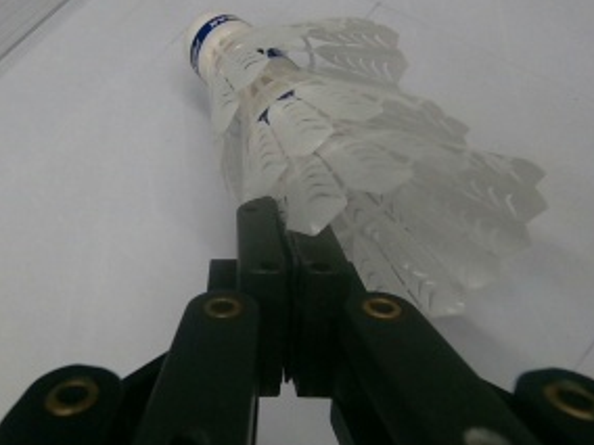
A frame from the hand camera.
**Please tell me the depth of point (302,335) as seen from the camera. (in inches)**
3

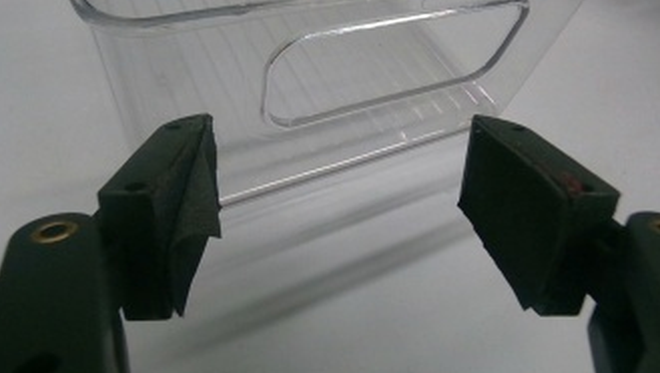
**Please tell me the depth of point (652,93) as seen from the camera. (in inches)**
9

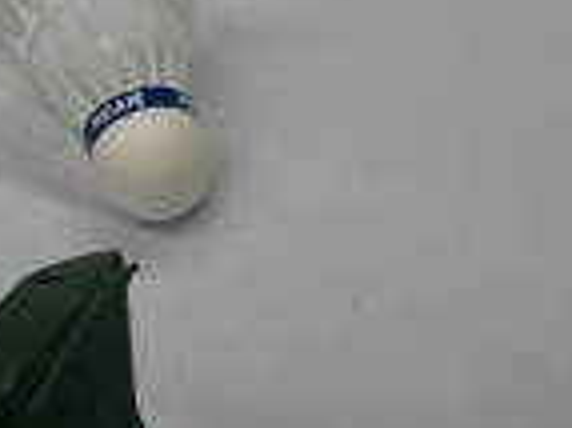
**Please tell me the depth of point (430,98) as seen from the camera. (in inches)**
8

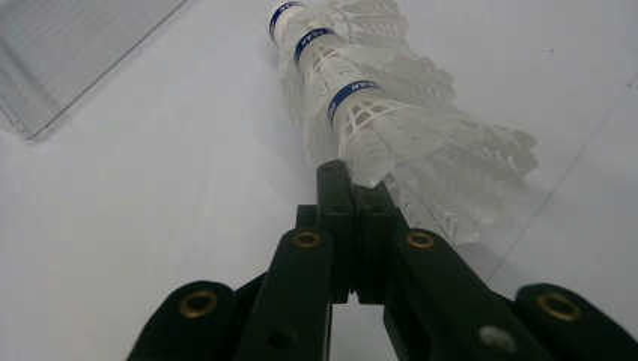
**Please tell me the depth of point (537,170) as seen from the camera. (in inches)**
5

